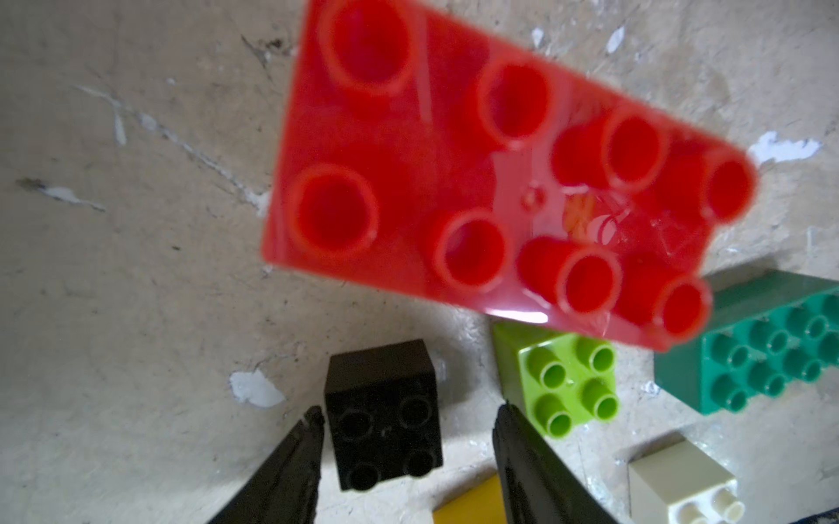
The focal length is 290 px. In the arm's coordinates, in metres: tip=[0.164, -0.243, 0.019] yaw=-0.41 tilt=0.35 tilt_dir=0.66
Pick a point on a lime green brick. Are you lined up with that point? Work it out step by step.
Lime green brick: at (562, 380)
Spot straight below the gripper: (416, 422)
Gap right in the image ≈ 0.043 m
Gap up in the image ≈ 0.016 m
Image right, in the arm's axes = (cos(yaw), sin(yaw)) = (cos(-0.41), sin(-0.41)) = (0.917, -0.399)
Image up, in the arm's axes = (-sin(yaw), cos(yaw)) = (0.399, 0.917)
Move = gap right * image right + gap up * image up = 0.043 * (0.917, -0.399) + 0.016 * (0.399, 0.917) = (0.046, -0.002) m
Goal = tip + move = (0.164, -0.243) + (0.046, -0.002) = (0.210, -0.245) m
Length of the move = sqrt(0.046^2 + (-0.002)^2) = 0.046 m
Lined up (within 0.02 m)? 0.046 >= 0.02, so no
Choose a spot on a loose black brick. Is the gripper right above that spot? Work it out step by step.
Loose black brick: at (383, 417)
Spot straight below the gripper: (416, 422)
Gap right in the image ≈ -0.011 m
Gap up in the image ≈ 0.010 m
Image right, in the arm's axes = (cos(yaw), sin(yaw)) = (cos(-0.41), sin(-0.41)) = (0.917, -0.399)
Image up, in the arm's axes = (-sin(yaw), cos(yaw)) = (0.399, 0.917)
Move = gap right * image right + gap up * image up = -0.011 * (0.917, -0.399) + 0.010 * (0.399, 0.917) = (-0.006, 0.014) m
Goal = tip + move = (0.164, -0.243) + (-0.006, 0.014) = (0.158, -0.229) m
Length of the move = sqrt((-0.006)^2 + 0.014^2) = 0.015 m
Lined up (within 0.02 m)? 0.015 < 0.02, so yes
